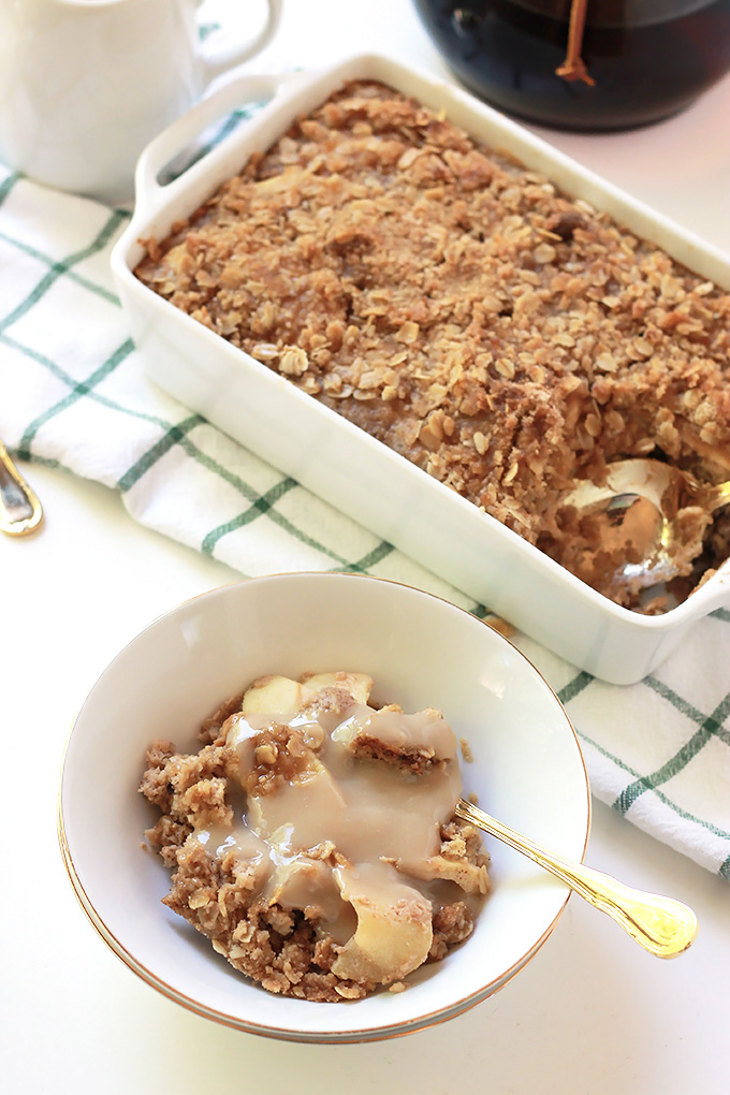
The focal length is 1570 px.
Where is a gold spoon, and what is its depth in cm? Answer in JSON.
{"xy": [602, 890], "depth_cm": 39.8}
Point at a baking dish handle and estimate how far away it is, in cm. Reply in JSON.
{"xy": [193, 131], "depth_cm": 54.1}
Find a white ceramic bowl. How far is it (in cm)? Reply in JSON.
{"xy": [405, 674], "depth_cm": 46.2}
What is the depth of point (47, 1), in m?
0.510
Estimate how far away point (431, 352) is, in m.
0.501
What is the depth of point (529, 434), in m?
0.483
